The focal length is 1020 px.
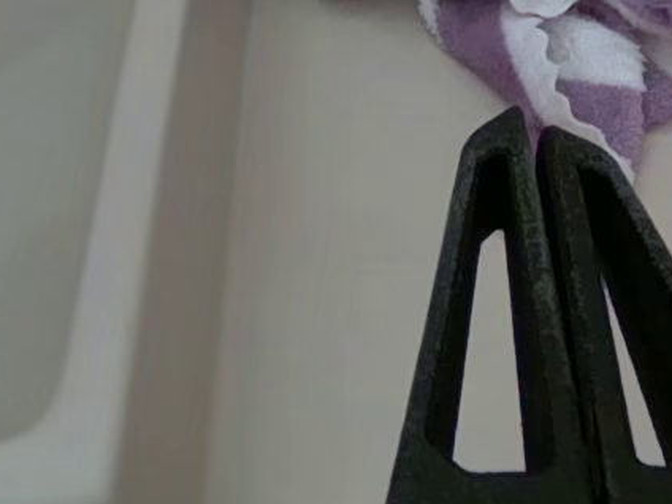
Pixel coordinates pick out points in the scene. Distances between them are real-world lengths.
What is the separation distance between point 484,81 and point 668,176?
2.74 inches

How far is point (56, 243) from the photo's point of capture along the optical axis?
361 mm

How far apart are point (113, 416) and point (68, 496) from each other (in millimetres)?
19

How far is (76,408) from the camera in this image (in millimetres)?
235

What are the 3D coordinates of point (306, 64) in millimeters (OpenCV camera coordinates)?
(-10, -65, 359)

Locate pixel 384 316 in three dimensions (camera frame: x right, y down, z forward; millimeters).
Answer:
(15, 19, 301)

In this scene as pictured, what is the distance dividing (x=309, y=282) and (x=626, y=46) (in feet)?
0.422

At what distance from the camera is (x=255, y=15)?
1.232 feet

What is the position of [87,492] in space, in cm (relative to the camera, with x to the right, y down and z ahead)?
(-5.1, 5.0, 22.4)

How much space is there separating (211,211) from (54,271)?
0.074 m

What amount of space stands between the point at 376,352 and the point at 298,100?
0.330 feet

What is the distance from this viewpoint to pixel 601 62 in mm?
315

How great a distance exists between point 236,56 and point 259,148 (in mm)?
36

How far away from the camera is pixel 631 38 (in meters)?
0.329

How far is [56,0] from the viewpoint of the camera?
16.49 inches

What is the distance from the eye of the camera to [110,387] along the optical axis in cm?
23.7

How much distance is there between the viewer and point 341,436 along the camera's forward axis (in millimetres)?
282

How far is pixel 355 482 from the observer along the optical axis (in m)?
0.275
